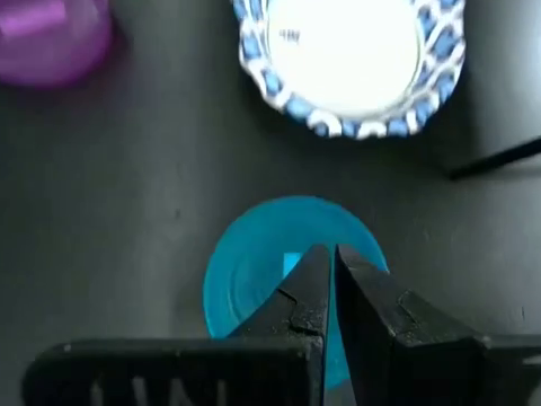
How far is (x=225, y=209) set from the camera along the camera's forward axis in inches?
10.58

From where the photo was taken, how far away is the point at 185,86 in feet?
0.912

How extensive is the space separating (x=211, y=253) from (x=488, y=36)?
306 millimetres

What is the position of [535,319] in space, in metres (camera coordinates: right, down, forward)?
(0.217, 0.096, 0.281)

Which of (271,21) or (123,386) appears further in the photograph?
(271,21)

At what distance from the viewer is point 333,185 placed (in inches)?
10.97

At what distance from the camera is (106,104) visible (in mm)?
271

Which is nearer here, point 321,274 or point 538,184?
point 321,274

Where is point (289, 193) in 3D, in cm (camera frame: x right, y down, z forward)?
(1.4, -0.7, 27.4)

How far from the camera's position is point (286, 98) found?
243mm

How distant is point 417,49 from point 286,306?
0.294m

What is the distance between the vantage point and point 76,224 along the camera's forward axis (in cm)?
25.8

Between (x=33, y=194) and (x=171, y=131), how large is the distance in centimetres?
9.9

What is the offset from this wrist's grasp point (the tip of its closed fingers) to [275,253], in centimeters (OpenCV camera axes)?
(-1.6, 1.5, 13.8)

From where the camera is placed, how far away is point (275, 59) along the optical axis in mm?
287

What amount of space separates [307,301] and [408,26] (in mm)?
301

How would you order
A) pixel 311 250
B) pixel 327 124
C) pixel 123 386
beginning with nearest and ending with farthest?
pixel 123 386 < pixel 311 250 < pixel 327 124

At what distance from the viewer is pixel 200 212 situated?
10.49 inches

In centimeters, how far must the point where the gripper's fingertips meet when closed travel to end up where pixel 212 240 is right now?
16.8

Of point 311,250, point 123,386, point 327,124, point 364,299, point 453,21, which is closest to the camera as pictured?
point 123,386

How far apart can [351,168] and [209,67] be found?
0.132 m

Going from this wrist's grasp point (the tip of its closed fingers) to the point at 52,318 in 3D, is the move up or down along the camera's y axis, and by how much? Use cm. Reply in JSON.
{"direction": "down", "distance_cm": 5.6}

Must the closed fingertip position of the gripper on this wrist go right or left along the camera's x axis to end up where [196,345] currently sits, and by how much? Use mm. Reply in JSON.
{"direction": "left", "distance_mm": 28}

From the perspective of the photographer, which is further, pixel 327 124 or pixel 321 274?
pixel 327 124

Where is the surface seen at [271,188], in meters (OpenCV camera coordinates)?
(0.001, -0.010, 0.273)

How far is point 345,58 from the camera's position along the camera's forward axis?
0.292 m

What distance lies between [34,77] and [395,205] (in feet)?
0.884
